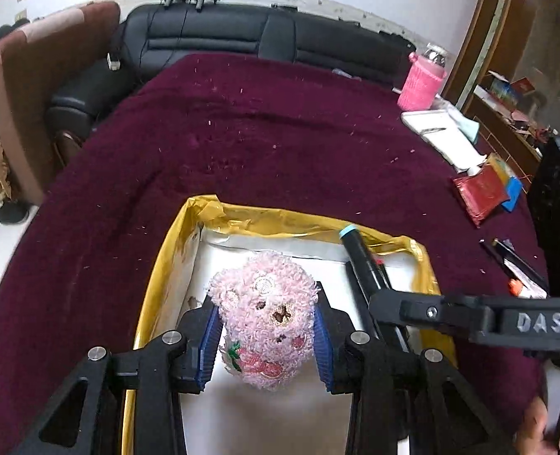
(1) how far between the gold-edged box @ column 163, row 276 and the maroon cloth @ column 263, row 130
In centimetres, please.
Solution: Around 24.1 centimetres.
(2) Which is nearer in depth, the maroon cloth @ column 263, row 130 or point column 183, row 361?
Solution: Point column 183, row 361.
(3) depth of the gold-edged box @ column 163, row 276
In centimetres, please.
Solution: Around 11.9 centimetres.
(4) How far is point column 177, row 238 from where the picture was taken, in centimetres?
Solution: Around 13.4 centimetres.
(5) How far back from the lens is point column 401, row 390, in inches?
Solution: Around 2.6 inches.
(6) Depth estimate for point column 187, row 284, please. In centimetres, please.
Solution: Around 15.3 centimetres.
